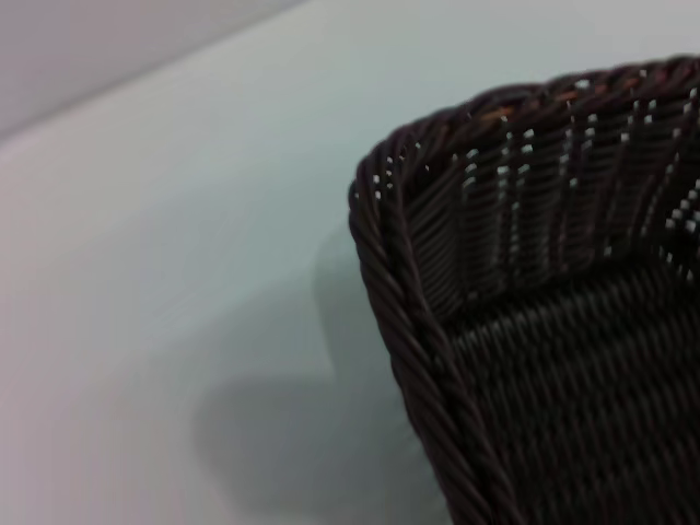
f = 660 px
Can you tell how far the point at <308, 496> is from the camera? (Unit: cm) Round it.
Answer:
The point at <308, 496> sits about 37 centimeters away.
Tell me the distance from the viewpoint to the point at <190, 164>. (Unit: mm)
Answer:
It's about 477 millimeters away.
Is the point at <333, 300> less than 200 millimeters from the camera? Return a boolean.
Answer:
False
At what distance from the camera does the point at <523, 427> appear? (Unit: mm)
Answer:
Looks like 373 millimeters.
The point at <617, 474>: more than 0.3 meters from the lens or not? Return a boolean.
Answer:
True
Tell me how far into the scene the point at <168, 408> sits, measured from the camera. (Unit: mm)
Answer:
Around 398 millimeters.
